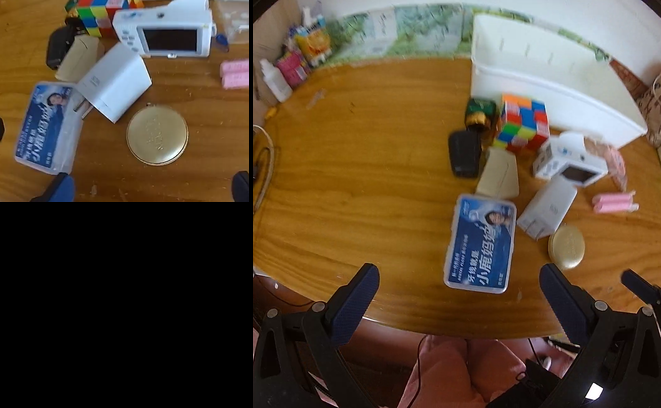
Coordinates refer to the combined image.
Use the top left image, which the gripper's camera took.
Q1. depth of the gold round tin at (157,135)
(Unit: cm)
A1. Approx. 17.4 centimetres.

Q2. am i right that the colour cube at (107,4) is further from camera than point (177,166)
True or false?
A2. True.

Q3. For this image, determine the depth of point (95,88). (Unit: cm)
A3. Approx. 16.6 centimetres.

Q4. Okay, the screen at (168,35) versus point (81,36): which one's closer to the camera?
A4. The screen at (168,35).

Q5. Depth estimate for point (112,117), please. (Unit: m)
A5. Approx. 0.191 metres.

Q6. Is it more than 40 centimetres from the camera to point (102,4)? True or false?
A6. False.

